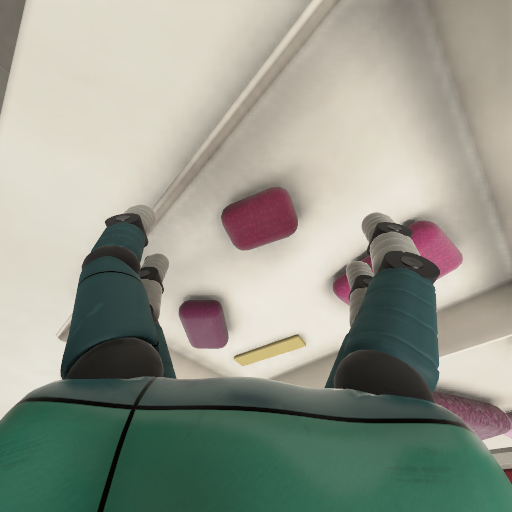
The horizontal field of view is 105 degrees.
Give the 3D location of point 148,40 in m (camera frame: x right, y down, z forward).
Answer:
(-0.076, -0.153, 0.139)

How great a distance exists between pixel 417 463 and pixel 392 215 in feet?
0.719

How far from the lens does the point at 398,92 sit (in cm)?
14.6

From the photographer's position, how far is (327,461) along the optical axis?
0.080 feet

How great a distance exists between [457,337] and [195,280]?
328mm

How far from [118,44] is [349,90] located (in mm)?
171

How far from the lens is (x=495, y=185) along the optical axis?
0.551 feet

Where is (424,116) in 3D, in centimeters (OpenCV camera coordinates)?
(13.2, -10.9, 15.3)

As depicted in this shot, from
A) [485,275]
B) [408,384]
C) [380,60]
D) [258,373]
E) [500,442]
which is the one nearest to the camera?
[408,384]

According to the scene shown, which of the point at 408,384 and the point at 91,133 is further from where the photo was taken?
the point at 91,133

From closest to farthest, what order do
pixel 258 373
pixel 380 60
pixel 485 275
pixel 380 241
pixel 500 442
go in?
pixel 380 241 → pixel 380 60 → pixel 485 275 → pixel 258 373 → pixel 500 442

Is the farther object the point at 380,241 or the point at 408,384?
the point at 380,241

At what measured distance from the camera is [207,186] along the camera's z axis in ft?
0.621

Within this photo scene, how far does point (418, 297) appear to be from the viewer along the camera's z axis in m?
0.058

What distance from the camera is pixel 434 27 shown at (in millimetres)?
125

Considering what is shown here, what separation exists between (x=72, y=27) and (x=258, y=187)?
16.9 centimetres

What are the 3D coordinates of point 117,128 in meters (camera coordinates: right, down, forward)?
(-0.120, -0.110, 0.169)

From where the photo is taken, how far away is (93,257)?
0.072 metres

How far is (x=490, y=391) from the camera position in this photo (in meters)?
0.393

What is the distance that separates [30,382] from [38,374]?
6.2 cm

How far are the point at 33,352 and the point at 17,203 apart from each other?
34.8 cm

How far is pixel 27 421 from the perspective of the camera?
0.027 meters

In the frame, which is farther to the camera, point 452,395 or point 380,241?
point 452,395
